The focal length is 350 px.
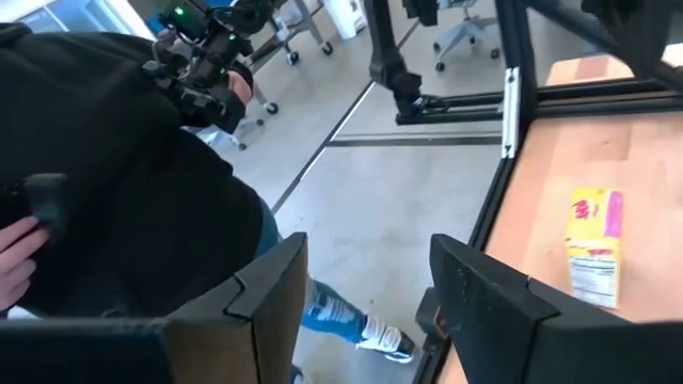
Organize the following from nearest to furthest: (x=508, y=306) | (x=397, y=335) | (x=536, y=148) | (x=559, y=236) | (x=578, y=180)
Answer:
(x=508, y=306)
(x=559, y=236)
(x=578, y=180)
(x=536, y=148)
(x=397, y=335)

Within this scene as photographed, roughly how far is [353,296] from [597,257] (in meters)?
1.35

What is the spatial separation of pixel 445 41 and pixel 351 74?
97.3cm

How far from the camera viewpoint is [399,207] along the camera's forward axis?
1.85 metres

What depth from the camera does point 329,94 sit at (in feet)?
11.11

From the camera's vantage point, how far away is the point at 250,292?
68 millimetres

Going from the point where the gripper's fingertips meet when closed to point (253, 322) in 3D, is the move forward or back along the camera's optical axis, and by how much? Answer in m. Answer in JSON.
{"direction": "back", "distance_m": 0.050}

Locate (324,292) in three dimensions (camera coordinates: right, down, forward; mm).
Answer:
(-47, 327, 1104)

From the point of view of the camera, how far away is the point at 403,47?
3.35 m

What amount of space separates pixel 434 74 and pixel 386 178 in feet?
3.79

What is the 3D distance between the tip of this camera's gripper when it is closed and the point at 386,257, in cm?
159.0

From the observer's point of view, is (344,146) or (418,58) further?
(418,58)

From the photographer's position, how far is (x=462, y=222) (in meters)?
1.60

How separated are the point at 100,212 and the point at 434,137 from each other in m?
1.96

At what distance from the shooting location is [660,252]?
391 millimetres

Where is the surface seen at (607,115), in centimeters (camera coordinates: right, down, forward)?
(43.9, -12.2, 56.3)

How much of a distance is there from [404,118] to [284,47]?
404.0 centimetres

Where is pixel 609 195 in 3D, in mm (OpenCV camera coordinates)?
(260, 6, 331)

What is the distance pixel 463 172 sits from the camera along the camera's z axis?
1.82m

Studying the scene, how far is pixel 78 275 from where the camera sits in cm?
41.5

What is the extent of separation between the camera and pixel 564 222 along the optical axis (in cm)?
47.0

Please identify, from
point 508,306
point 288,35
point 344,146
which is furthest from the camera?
point 288,35

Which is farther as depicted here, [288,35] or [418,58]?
[288,35]

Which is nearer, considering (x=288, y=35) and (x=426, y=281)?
(x=426, y=281)

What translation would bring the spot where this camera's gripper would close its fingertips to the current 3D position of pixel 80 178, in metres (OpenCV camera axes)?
(-0.320, -0.032, 0.301)

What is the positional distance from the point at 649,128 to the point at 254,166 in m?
2.77

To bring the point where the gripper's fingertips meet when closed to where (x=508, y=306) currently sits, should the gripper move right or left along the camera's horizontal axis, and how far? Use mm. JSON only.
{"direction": "right", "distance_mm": 22}
